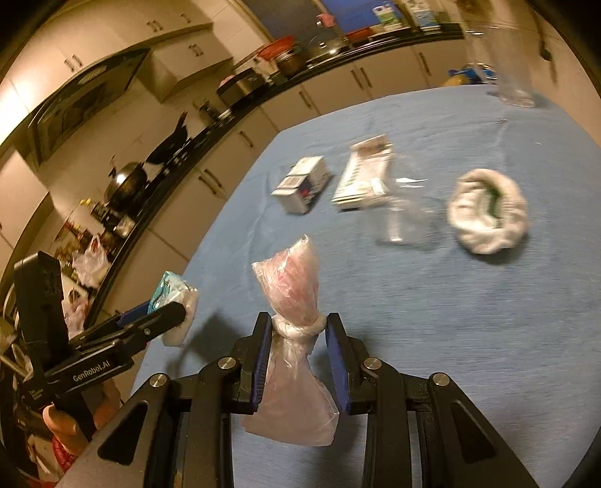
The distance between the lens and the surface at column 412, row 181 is 213 mm.
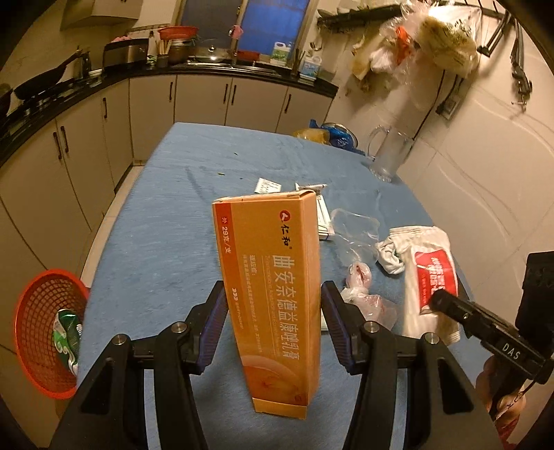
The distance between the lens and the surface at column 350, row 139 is 889 mm.
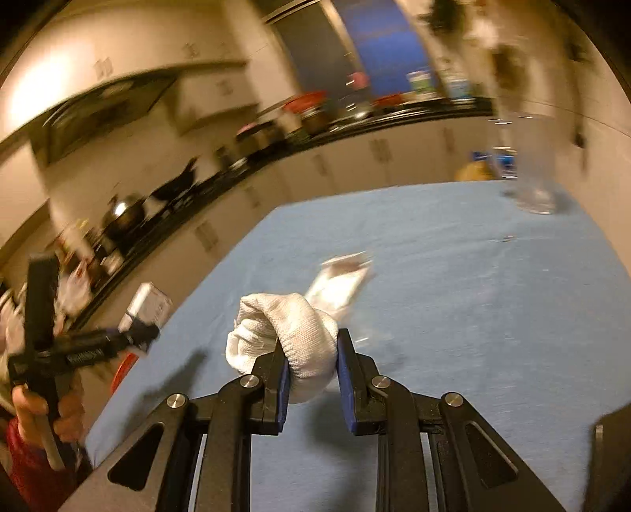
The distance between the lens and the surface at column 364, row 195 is 477 mm.
